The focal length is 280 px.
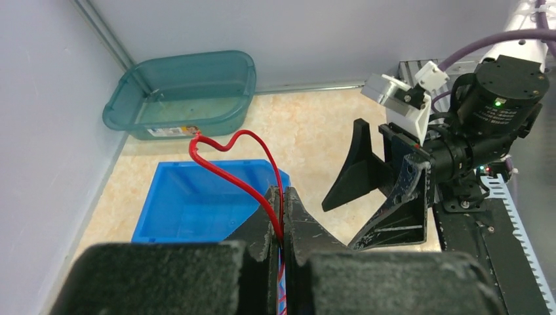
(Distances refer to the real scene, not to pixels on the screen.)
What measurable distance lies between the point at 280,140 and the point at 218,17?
32.3cm

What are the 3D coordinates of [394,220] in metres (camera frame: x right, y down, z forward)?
(0.112, 0.063, 0.283)

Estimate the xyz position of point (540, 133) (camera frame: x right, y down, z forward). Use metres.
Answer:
(0.512, -0.048, 0.556)

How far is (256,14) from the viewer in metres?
0.649

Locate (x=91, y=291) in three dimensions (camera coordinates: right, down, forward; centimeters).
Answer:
(-2.1, 1.4, 3.0)

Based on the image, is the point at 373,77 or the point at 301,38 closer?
the point at 373,77

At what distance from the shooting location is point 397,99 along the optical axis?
26.1cm

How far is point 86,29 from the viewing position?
653 millimetres

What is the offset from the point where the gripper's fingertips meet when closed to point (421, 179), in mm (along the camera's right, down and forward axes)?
(125, 0, 104)

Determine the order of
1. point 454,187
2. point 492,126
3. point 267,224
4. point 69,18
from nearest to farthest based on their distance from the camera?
point 267,224 < point 492,126 < point 454,187 < point 69,18

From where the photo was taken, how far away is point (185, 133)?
2.189 feet

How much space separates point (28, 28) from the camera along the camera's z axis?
1.746 ft

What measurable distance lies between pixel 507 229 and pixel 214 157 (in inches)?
22.80

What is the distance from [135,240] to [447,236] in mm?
516

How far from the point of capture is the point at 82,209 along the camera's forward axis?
628mm

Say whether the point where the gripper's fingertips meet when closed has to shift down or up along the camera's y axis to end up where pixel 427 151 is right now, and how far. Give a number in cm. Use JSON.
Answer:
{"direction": "up", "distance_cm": 2.6}

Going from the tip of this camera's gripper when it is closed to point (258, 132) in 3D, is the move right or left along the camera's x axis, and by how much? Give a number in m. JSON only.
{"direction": "left", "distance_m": 0.057}

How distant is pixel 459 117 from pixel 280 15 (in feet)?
1.609

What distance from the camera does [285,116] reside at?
2.269 feet

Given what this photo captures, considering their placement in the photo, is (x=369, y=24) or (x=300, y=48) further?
(x=300, y=48)

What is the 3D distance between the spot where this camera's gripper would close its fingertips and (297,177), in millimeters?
445

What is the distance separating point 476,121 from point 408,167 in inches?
3.34

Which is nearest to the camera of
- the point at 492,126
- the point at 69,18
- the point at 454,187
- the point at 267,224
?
the point at 267,224

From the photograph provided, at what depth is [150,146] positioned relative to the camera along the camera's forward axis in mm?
709

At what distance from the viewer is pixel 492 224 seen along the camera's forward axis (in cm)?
47.3

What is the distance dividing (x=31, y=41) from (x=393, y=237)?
2.334 feet

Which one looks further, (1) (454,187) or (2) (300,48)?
(2) (300,48)
